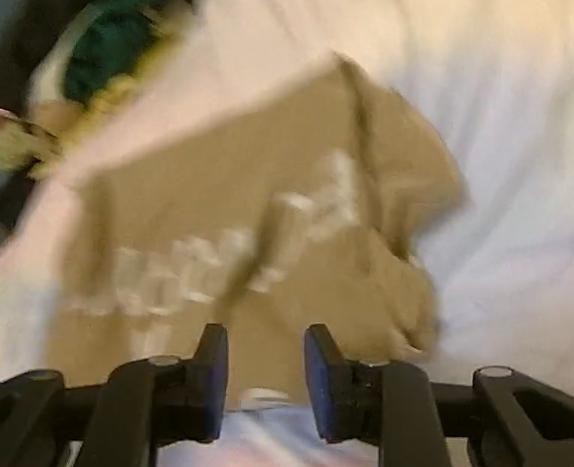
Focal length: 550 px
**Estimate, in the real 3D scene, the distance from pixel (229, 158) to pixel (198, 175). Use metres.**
About 0.021 metres, straight-line.

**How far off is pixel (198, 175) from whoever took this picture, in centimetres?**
Around 32.4 centimetres.

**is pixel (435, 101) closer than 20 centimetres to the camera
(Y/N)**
N

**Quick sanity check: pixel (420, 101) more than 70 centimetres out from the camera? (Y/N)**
N

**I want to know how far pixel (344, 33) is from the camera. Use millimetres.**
That's 367 millimetres.

